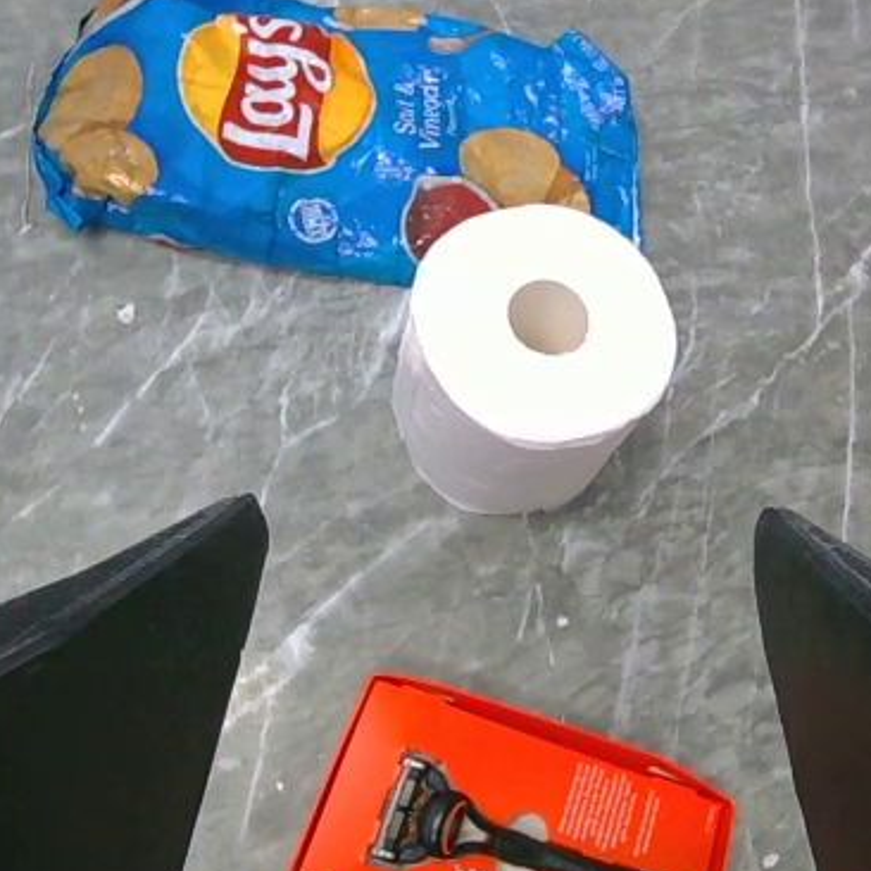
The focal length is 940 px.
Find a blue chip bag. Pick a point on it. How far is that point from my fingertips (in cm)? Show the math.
Where the fingertips would meet: pixel (504, 526), depth ≈ 14.9 cm
Blue chip bag: pixel (255, 124), depth ≈ 46.1 cm
Ahead = object depth − fingertip depth = 46.1 − 14.9 = 31.2 cm
Right of the fingertips ≈ -13.6 cm
Down from the fingertips ≈ -16.2 cm
Total distance = √(ahead² + right² + down²) = √(31.2² + (-13.6)² + (-16.2)²) = 37.7 cm
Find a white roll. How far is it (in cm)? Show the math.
Pixel: (541, 331)
Edges: (421, 473), (618, 237)
Apparent size = √((618 − 421)² + (473 − 237)²) = 307 px
Real size ≈ 14.2 cm
Depth = focal length × real size / apparent size = 940 × 14.2 / 307 = 43.5 cm
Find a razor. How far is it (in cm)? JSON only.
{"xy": [431, 819], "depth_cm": 38.1}
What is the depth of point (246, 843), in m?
0.378
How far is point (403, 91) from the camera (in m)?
0.493
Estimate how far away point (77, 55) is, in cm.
45.2
